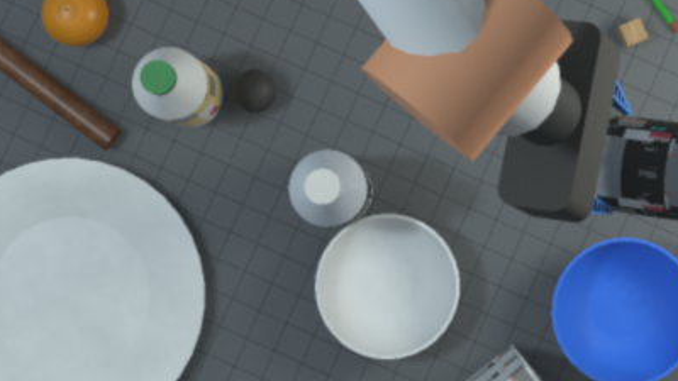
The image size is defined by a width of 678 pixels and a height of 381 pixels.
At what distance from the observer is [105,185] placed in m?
1.364

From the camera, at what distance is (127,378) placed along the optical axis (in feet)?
4.476

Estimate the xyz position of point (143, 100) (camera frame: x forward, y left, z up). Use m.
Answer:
(1.249, 0.174, 0.081)

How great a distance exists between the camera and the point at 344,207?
1208 millimetres

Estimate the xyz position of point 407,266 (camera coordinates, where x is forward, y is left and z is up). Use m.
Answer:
(1.356, -0.067, -0.074)

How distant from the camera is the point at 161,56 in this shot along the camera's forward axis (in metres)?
1.241

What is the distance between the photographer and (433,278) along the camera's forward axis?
4.423ft

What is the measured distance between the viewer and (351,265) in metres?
1.356

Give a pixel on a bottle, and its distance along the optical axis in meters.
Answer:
[177,87], 1.228 meters

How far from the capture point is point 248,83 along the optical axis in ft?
4.367

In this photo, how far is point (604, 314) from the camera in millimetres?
1343
